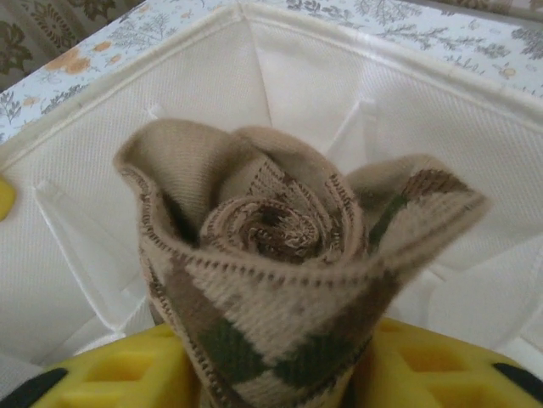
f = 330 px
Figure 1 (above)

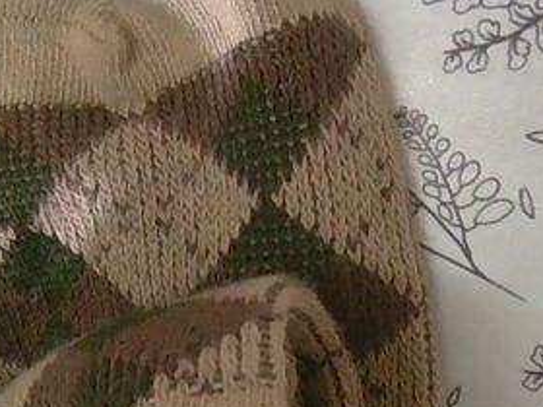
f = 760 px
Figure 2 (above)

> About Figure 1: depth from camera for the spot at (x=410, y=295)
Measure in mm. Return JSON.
{"answer_mm": 170}
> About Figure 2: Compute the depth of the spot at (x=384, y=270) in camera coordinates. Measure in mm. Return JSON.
{"answer_mm": 100}
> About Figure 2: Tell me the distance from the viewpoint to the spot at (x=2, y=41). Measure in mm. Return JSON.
{"answer_mm": 105}
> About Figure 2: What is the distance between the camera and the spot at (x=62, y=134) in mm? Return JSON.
{"answer_mm": 107}
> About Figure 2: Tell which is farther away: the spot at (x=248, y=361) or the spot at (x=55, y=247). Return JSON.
{"answer": "spot at (x=55, y=247)"}
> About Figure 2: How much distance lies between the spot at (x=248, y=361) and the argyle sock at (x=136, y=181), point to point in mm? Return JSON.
{"answer_mm": 39}
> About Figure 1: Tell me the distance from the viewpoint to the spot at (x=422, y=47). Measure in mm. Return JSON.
{"answer_mm": 273}
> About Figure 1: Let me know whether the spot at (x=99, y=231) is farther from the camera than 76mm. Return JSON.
{"answer": true}
